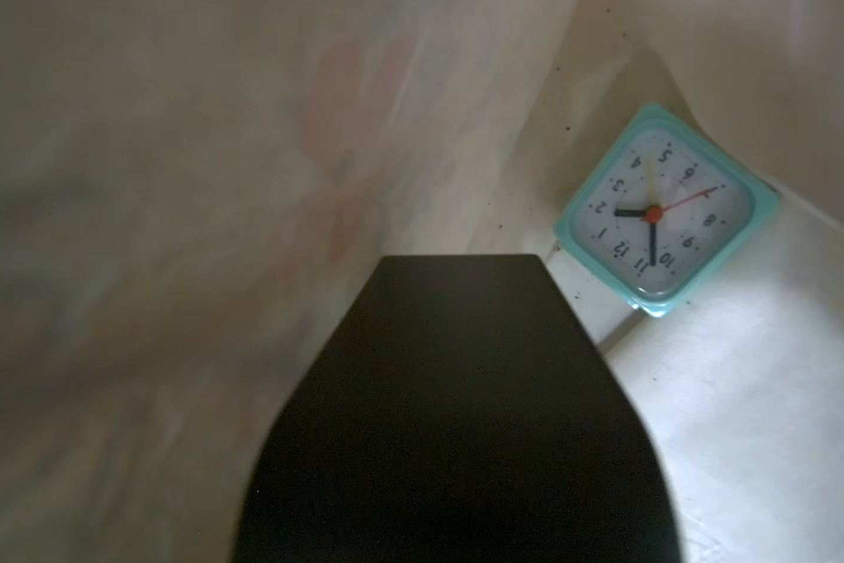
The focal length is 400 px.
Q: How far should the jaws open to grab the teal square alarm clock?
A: 77 millimetres
